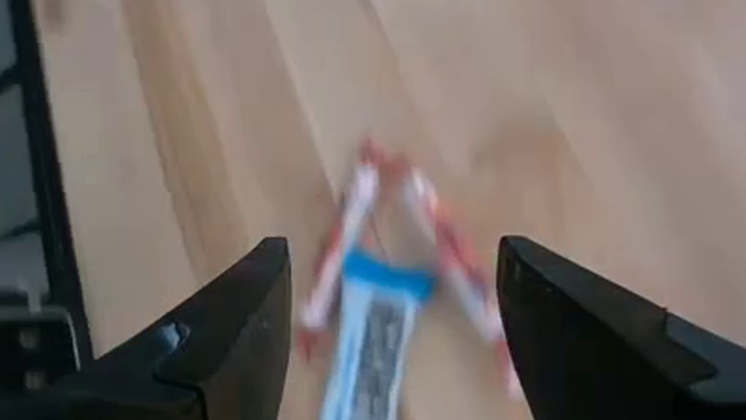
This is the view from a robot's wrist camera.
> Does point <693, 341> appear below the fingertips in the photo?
yes
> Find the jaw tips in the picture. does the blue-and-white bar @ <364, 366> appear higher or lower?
lower
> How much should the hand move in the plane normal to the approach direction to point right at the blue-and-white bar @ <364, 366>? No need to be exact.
left by 1 centimeter, down by 8 centimeters
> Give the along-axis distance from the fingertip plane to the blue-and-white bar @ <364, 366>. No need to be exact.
about 8 centimeters
